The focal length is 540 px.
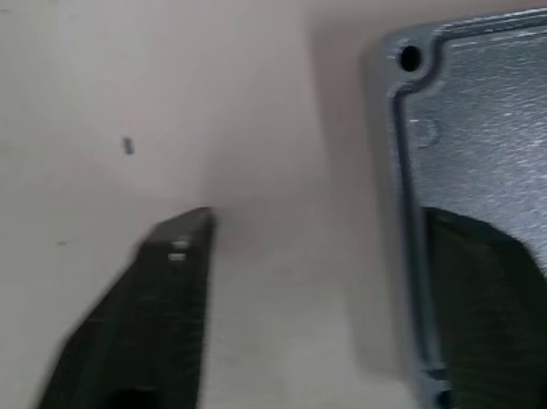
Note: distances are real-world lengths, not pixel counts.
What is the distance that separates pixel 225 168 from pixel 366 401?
5.4 centimetres

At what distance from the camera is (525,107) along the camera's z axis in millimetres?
97

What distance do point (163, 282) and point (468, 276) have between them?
0.142 ft

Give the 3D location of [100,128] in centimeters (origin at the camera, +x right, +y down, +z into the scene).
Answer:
(-3.2, -1.4, 9.7)

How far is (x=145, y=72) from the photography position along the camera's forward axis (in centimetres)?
9.6

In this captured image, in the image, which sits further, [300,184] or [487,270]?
[300,184]

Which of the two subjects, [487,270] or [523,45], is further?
[523,45]

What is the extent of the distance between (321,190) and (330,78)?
21 millimetres

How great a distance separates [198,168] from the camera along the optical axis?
0.100 m

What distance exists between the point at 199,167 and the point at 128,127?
0.015m

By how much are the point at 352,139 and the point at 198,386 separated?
0.051 meters

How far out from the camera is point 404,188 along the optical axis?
0.089 metres

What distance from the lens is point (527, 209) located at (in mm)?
98

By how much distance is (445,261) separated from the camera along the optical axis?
86 mm

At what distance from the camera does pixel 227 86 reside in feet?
0.319

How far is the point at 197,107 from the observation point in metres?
0.098

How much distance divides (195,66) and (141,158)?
0.020 meters

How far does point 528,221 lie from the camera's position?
0.098m

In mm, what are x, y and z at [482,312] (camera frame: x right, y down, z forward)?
(28, 15, 74)

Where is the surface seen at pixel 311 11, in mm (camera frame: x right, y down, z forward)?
(7, -35, 95)

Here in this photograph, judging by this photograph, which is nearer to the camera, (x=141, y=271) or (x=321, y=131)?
(x=141, y=271)
